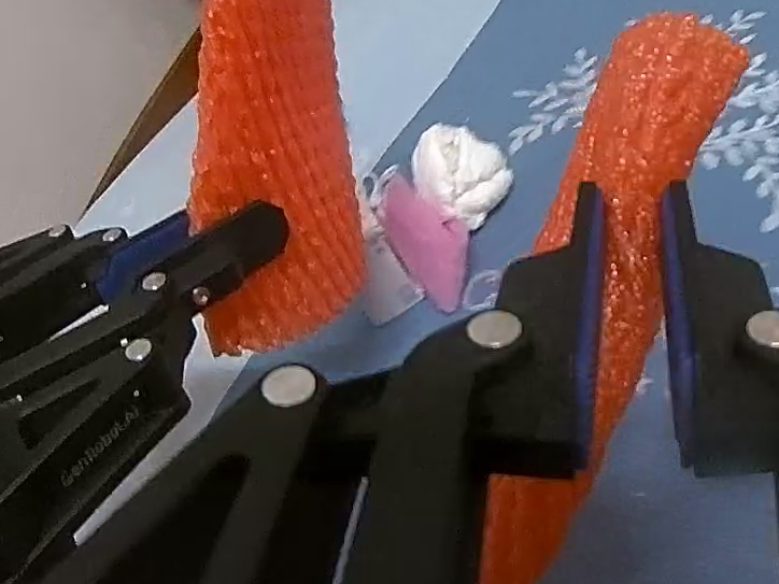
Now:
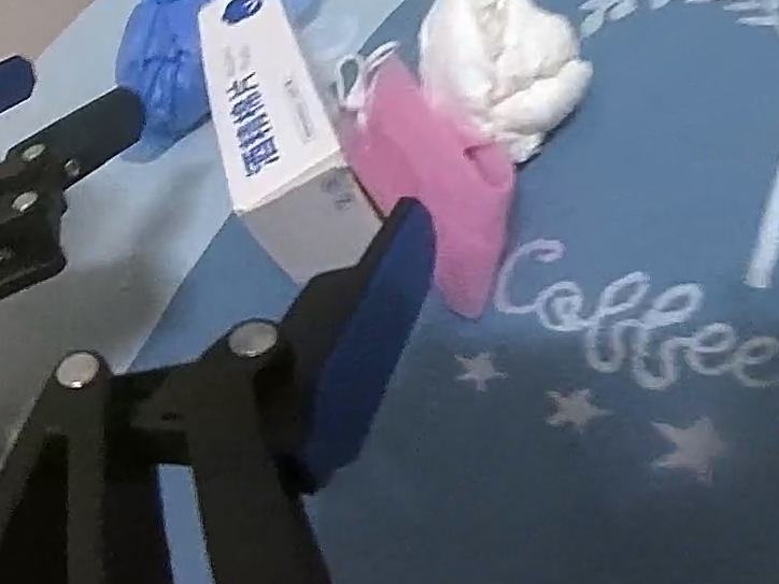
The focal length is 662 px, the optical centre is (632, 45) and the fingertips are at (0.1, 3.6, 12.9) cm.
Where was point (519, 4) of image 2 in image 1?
[467, 140]
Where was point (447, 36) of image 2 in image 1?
[426, 162]
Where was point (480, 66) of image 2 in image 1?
[445, 178]
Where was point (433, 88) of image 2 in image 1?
[421, 191]
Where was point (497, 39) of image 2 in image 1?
[454, 162]
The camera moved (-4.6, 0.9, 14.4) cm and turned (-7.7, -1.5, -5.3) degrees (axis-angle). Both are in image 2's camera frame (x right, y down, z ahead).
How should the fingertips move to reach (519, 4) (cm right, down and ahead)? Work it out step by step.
In image 1: (467, 140)
Lens distortion: too large to triangulate
Estimated depth ≈ 19.7 cm
Right of the camera = (x - centre x) · depth / focal length = (519 - 632) · 19.7 / 662 = -3.4 cm
Down from the camera = (y - centre y) · depth / focal length = (4 - 45) · 19.7 / 662 = -1.2 cm
Offset = (right, down, depth) - fingertips = (-3.4, -1.2, 19.7) - (0.1, 3.6, 12.9) = (-3.5, -4.8, 6.8) cm
Would closing now pinch that exact spot? no
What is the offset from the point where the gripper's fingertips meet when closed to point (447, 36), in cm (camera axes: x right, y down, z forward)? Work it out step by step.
In image 1: (426, 162)
Lens distortion: too large to triangulate
Estimated depth ≈ 18.2 cm
Right of the camera = (x - centre x) · depth / focal length = (447 - 632) · 18.2 / 662 = -5.1 cm
Down from the camera = (y - centre y) · depth / focal length = (36 - 45) · 18.2 / 662 = -0.2 cm
Offset = (right, down, depth) - fingertips = (-5.1, -0.2, 18.2) - (0.1, 3.6, 12.9) = (-5.2, -3.8, 5.3) cm
Would closing now pinch that exact spot? no
